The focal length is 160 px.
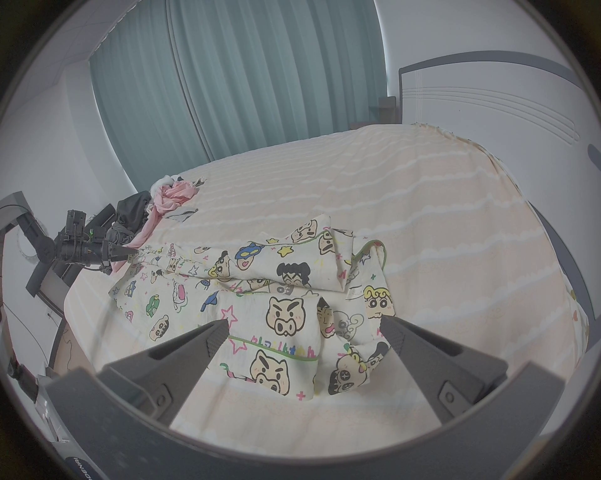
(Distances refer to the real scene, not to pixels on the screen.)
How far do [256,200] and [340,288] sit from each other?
348mm

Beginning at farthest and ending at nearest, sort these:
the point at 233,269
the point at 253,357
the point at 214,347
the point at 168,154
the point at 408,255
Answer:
the point at 168,154 → the point at 233,269 → the point at 408,255 → the point at 253,357 → the point at 214,347

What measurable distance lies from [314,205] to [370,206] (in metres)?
0.12

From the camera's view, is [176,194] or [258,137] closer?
[176,194]

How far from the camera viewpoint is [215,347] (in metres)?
0.07

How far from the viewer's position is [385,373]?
121 mm

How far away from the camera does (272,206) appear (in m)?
0.40

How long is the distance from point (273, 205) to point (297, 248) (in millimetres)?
204

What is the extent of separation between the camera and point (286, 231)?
31.3 centimetres

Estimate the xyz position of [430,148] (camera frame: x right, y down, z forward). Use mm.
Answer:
(322, -228, 299)

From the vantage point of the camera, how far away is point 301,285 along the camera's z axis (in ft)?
0.66

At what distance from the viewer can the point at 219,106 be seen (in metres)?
1.10

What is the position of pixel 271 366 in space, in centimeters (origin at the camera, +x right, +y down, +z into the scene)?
(-2.8, 12.2, 13.1)

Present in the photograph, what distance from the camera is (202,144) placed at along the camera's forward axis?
1.34m

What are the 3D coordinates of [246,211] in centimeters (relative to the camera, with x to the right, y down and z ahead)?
(-14.2, -7.6, 40.9)

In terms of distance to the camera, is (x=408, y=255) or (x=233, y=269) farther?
(x=233, y=269)

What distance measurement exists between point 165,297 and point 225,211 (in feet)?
0.92

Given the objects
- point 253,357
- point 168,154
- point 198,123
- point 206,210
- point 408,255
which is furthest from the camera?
point 168,154

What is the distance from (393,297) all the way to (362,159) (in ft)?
1.39

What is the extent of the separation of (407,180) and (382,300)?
0.25 meters

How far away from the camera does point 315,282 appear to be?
193mm

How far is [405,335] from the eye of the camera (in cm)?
6.5

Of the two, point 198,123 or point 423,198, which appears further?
point 198,123
